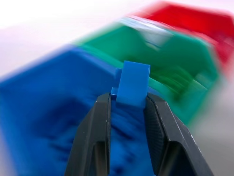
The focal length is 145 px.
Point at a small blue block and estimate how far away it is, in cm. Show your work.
Position in the image: (133, 84)
Edges: (120, 80), (148, 87)
Span in the image = √((148 - 120)² + (87 - 80)²) = 29 px
Real span ≈ 1.8 cm
Distance from the camera = focal length × real span / span in the image = 145 × 1.8 / 29 = 9.0 cm
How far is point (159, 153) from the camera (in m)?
0.061
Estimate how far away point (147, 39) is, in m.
0.234
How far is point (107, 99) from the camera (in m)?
0.082
